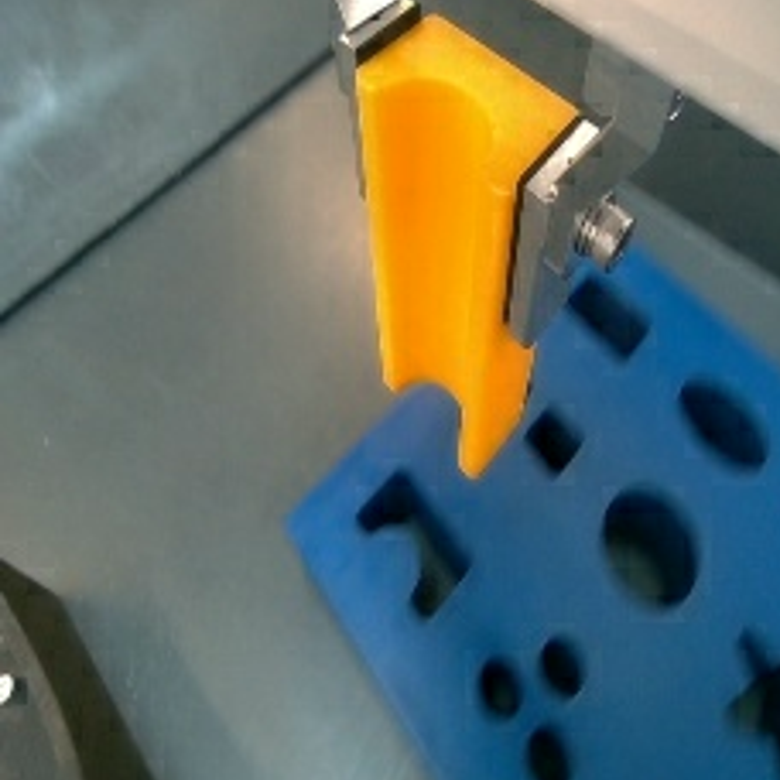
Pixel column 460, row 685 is 5.0 cm above the table.
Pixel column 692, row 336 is 4.9 cm above the table.
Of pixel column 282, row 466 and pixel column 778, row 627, pixel column 282, row 466 is lower.
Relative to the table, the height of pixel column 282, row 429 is 0.0 cm.
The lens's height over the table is 28.8 cm.
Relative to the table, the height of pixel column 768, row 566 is 5.0 cm.
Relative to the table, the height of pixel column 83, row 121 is 4.3 cm.
